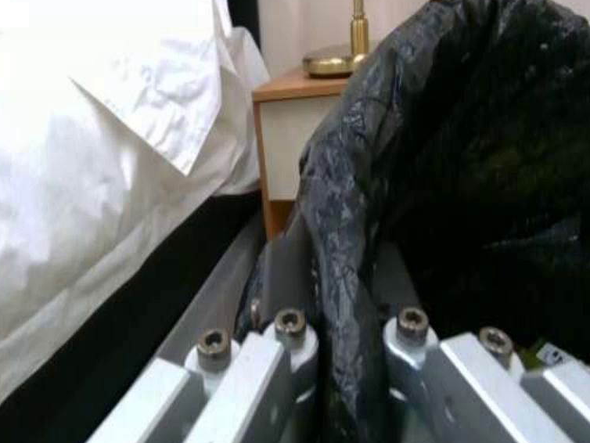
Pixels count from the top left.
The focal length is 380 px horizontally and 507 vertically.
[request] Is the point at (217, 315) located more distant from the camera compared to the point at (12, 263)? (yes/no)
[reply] Yes
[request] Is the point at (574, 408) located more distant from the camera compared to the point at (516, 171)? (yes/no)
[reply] No
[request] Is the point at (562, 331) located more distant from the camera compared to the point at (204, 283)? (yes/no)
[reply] No
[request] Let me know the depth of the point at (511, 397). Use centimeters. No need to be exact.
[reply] Around 7 centimetres
